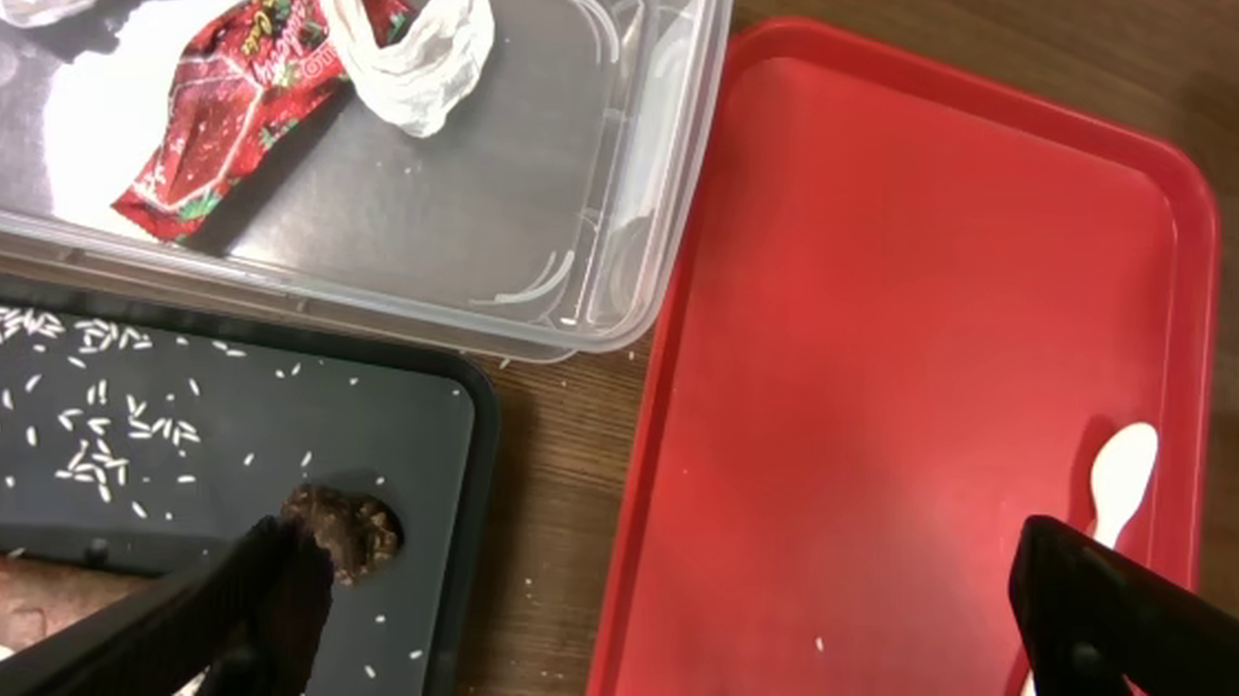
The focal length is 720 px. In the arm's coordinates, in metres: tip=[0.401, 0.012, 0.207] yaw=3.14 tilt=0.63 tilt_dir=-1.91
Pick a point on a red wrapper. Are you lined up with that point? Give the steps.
Red wrapper: at (259, 74)
Where the gripper would land if lowered straight down: (546, 447)
Error right in the picture: about -0.115 m
Error up in the picture: about 0.143 m
Picture right, in the arm's axes = (cos(yaw), sin(yaw)) = (cos(3.14), sin(3.14)) = (-1.000, 0.002)
Picture up, in the arm's axes = (-sin(yaw), cos(yaw)) = (-0.002, -1.000)
Move = error right * picture right + error up * picture up = -0.115 * (-1.000, 0.002) + 0.143 * (-0.002, -1.000) = (0.115, -0.143) m
Target = tip + move = (0.401, 0.012) + (0.115, -0.143) = (0.516, -0.131) m
Distance to move = sqrt(0.115^2 + (-0.143)^2) = 0.184 m
Lined up (within 0.02 m)? 0.184 >= 0.02, so no
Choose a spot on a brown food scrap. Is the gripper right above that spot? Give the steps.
Brown food scrap: at (352, 522)
Where the gripper would land if lowered straight down: (546, 447)
Error right in the picture: about -0.073 m
Error up in the picture: about -0.025 m
Picture right, in the arm's axes = (cos(yaw), sin(yaw)) = (cos(3.14), sin(3.14)) = (-1.000, 0.002)
Picture up, in the arm's axes = (-sin(yaw), cos(yaw)) = (-0.002, -1.000)
Move = error right * picture right + error up * picture up = -0.073 * (-1.000, 0.002) + (-0.025) * (-0.002, -1.000) = (0.073, 0.025) m
Target = tip + move = (0.401, 0.012) + (0.073, 0.025) = (0.474, 0.037) m
Distance to move = sqrt(0.073^2 + 0.025^2) = 0.077 m
Lined up (within 0.02 m)? 0.077 >= 0.02, so no
